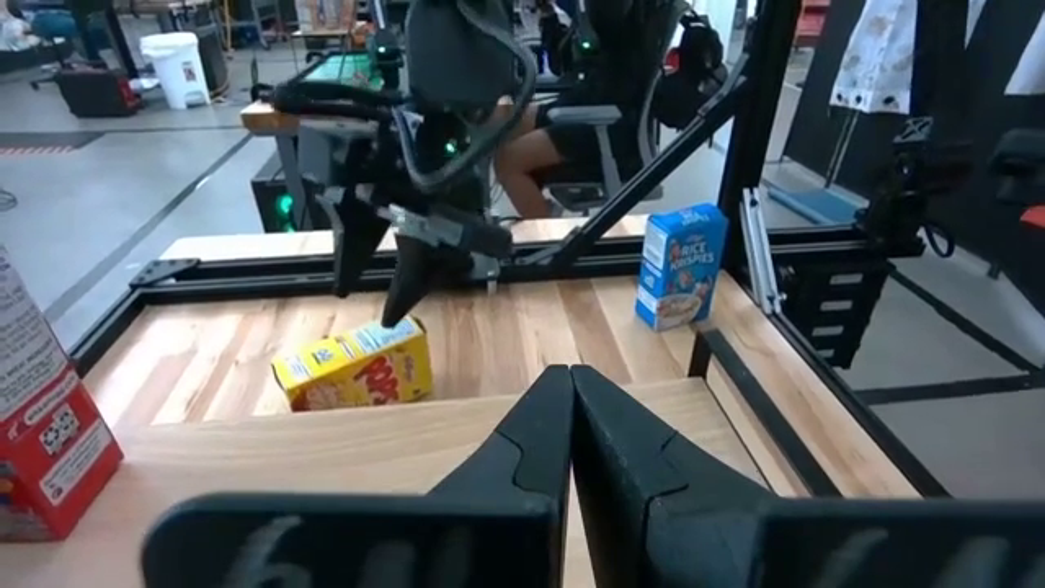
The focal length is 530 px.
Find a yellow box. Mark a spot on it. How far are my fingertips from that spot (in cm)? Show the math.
Where the fingertips would meet: at (575, 391), depth ≈ 11.0 cm
Yellow box: at (364, 368), depth ≈ 43.0 cm
Forward = object depth − fingertip depth = 43.0 − 11.0 = 32.0 cm
Right of the fingertips ≈ -14.1 cm
Down from the fingertips ≈ 3.8 cm
Straight-line distance = √(forward² + right² + down²) = √(32.0² + (-14.1)² + 3.8²) = 35.2 cm
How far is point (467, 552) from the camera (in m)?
0.04
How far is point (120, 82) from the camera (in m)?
4.25
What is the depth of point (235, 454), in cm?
25.2
